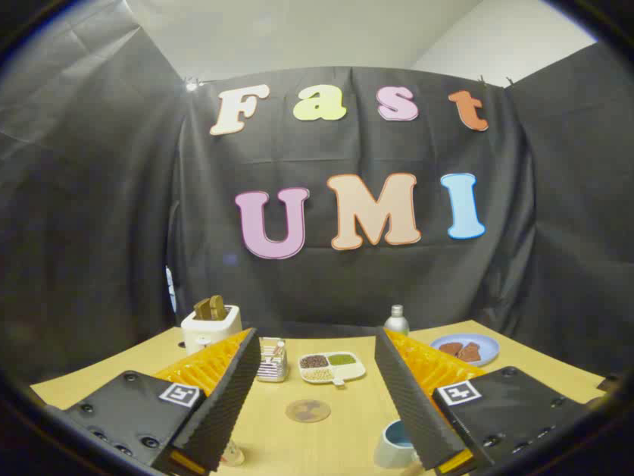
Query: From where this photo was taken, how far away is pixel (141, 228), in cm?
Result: 74.4
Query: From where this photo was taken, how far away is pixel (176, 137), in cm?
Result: 93.3
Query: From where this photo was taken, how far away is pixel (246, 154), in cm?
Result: 97.3
